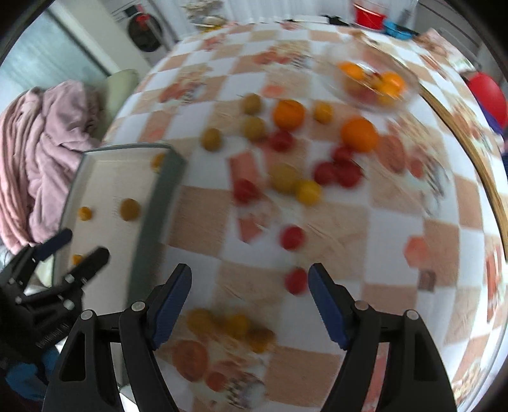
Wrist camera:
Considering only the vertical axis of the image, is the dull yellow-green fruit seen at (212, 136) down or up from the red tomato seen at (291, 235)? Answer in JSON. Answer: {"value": "up"}
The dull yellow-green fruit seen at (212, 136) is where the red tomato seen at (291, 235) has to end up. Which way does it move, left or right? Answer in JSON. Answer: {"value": "left"}
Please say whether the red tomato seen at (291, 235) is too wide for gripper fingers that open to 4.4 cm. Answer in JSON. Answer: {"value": false}
